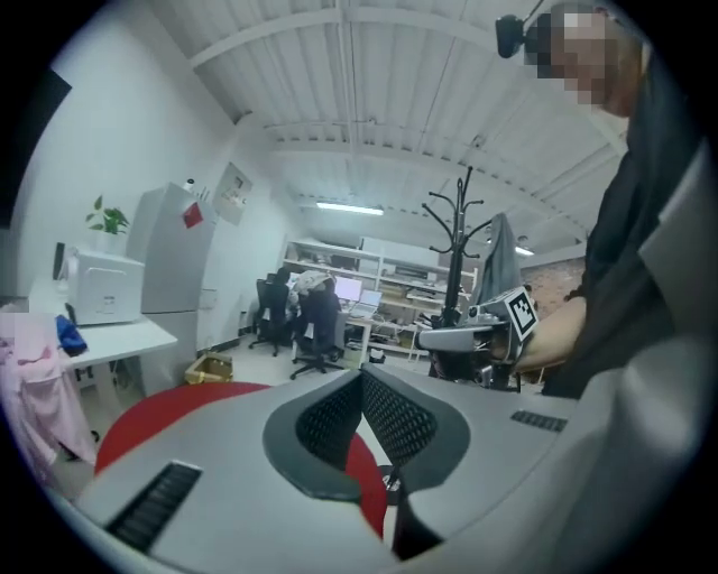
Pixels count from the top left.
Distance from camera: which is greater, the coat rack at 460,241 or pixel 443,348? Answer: the coat rack at 460,241
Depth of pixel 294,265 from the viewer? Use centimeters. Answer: about 311.2 cm
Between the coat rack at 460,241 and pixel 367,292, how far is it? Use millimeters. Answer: about 1969 mm
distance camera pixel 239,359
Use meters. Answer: about 1.654 m
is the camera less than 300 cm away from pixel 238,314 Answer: yep
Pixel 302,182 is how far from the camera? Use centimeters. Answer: about 267.6 cm
